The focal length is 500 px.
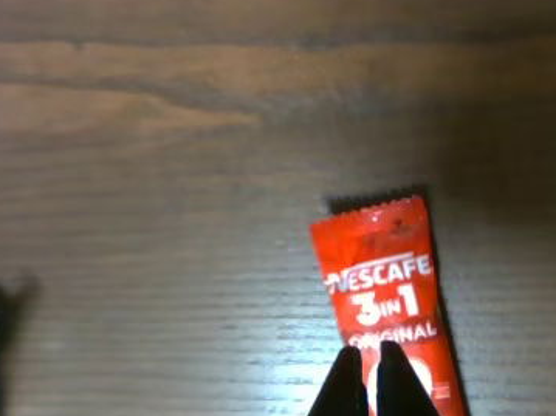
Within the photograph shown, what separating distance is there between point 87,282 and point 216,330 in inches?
1.89

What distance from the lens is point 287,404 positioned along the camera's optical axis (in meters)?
0.16

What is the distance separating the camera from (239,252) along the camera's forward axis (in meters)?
0.16

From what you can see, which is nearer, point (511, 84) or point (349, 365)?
point (349, 365)

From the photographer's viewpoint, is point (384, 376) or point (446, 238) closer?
point (384, 376)

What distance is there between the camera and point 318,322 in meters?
0.15

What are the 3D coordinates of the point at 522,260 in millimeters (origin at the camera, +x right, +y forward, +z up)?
(69, 133, -15)

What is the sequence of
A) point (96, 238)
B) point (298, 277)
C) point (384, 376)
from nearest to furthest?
point (384, 376), point (298, 277), point (96, 238)

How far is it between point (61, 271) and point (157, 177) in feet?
0.16

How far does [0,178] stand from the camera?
7.40 inches

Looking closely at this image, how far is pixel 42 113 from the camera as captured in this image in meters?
0.18

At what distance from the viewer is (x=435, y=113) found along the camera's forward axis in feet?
0.45

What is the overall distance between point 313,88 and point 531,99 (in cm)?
6.2

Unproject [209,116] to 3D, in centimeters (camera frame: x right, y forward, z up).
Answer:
(-2.0, 16.0, 2.8)

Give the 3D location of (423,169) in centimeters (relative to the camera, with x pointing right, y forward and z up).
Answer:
(4.2, 14.0, 1.1)

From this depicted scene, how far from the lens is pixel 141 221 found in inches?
6.75

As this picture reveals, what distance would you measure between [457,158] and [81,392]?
151 millimetres

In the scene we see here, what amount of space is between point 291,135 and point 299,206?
21 millimetres

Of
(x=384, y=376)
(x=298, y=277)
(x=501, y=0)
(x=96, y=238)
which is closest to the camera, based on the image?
(x=384, y=376)

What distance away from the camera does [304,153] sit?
0.495 ft

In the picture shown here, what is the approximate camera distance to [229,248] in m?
0.16

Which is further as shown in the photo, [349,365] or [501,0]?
[501,0]

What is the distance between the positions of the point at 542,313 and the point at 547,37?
0.251ft
